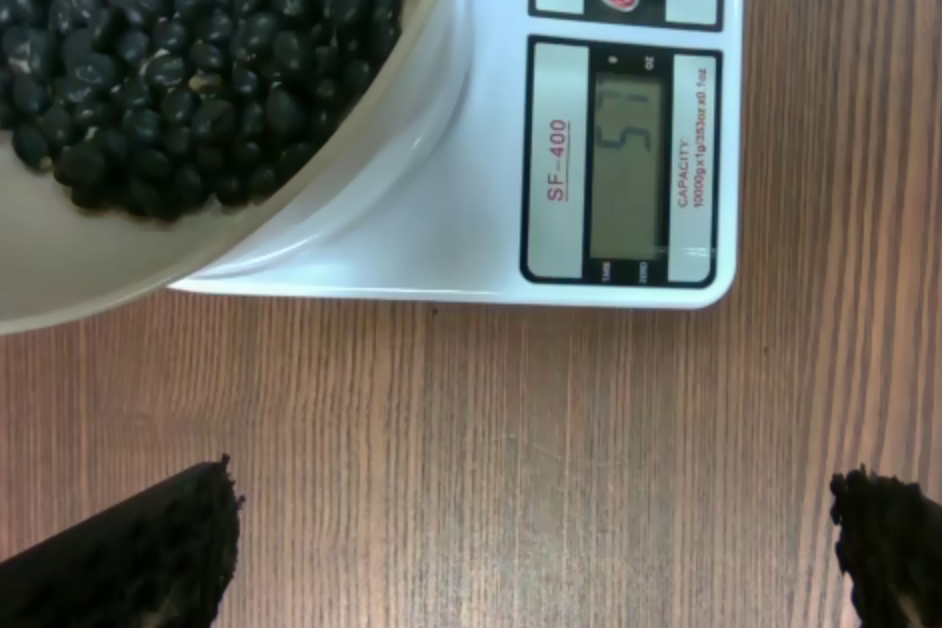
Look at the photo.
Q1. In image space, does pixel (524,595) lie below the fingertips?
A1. Yes.

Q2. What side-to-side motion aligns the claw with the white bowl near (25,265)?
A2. Left by 10.7 centimetres.

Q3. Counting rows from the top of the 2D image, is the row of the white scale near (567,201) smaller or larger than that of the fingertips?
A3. Smaller.

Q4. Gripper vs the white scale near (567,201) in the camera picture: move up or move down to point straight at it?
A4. Up.

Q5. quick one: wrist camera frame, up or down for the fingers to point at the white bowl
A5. Up.

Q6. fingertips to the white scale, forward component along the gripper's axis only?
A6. 9.8 centimetres.

